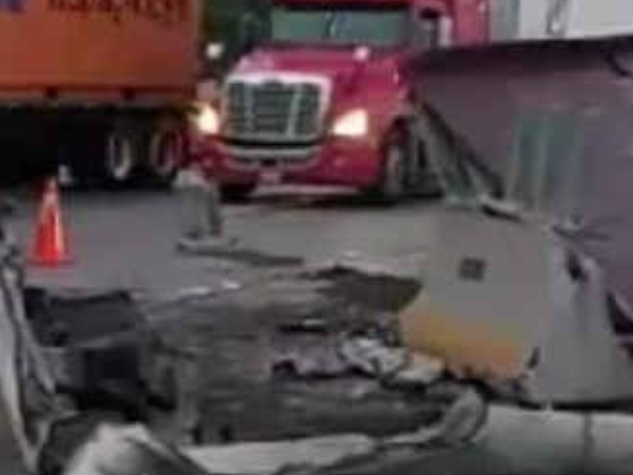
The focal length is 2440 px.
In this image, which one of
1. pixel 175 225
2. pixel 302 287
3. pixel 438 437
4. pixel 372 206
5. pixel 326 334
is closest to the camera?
pixel 438 437

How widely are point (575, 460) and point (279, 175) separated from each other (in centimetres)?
2200

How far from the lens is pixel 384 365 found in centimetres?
1226

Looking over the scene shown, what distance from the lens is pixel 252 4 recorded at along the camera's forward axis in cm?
3991

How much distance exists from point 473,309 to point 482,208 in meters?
0.50

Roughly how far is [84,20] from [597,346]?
20191 millimetres

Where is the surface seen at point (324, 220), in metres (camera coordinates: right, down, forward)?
(0.08, -0.19, 26.44)

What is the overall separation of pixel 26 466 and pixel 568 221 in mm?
3795

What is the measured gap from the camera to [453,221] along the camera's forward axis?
1206 centimetres

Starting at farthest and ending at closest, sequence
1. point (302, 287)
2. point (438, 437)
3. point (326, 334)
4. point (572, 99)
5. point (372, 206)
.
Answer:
point (372, 206), point (302, 287), point (326, 334), point (572, 99), point (438, 437)

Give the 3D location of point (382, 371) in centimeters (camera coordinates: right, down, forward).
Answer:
(33, 66, 1212)

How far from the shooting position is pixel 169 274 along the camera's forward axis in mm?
18295

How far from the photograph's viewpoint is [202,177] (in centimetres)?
2893

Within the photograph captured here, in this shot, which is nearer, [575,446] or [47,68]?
[575,446]

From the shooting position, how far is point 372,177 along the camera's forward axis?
93.5 feet

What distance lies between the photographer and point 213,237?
22.0m

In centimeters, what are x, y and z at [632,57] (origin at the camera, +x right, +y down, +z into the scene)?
(148, -84, 1141)

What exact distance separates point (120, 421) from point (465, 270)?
16.0ft

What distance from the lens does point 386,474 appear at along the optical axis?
6800 mm

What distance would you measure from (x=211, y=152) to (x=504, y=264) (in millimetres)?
18452

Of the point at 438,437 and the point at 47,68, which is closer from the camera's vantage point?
the point at 438,437

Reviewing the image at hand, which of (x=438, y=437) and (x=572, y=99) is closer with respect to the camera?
(x=438, y=437)

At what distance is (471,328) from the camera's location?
1184cm
